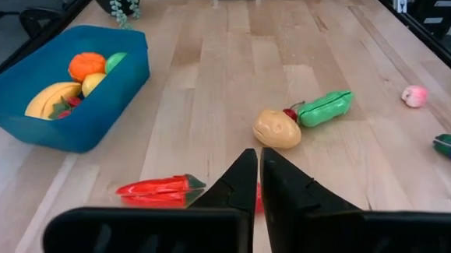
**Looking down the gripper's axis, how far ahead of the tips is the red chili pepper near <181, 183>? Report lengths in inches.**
The red chili pepper near <181, 183>: 4.1 inches.

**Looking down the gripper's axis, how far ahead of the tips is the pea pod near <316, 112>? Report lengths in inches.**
The pea pod near <316, 112>: 7.5 inches.

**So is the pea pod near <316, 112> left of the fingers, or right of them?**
It's right for the pea pod near <316, 112>.

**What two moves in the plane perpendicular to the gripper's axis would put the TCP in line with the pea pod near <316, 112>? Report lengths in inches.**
You'd move 3.4 inches right and 1.8 inches down.

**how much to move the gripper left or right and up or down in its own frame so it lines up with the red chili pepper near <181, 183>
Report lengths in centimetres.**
It's 6.1 centimetres left and 8.5 centimetres down.

